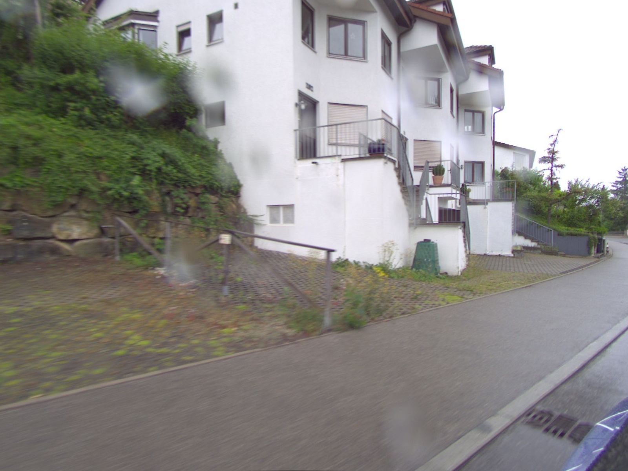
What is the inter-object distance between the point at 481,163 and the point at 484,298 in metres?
17.1

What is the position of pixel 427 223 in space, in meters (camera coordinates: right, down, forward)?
(3.63, -0.37, 12.68)

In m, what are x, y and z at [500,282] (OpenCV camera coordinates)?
(4.98, 1.21, 10.66)

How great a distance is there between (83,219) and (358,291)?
615cm

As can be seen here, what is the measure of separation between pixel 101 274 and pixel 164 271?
3.74 ft

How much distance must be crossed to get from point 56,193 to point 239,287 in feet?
14.8

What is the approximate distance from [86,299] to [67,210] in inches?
147

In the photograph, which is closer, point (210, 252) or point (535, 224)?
point (210, 252)

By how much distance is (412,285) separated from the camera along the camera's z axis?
891 centimetres

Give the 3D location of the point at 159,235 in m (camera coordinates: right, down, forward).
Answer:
(-3.85, 0.00, 9.55)

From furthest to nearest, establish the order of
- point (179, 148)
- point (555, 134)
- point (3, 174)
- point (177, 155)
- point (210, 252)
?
point (555, 134) → point (179, 148) → point (177, 155) → point (210, 252) → point (3, 174)

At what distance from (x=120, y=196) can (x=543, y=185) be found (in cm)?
2668

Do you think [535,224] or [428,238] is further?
[535,224]

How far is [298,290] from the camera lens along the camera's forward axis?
733 cm

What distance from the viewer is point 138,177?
8.97m

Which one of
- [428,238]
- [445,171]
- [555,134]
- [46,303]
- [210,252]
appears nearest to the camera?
[46,303]

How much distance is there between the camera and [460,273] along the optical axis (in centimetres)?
1237

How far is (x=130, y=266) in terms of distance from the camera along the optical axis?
7.99m

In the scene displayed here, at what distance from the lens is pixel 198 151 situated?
10963 millimetres

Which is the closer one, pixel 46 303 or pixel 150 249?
pixel 46 303

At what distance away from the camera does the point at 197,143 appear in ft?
37.5

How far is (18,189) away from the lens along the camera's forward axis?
762cm

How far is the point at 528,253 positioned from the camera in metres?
20.5
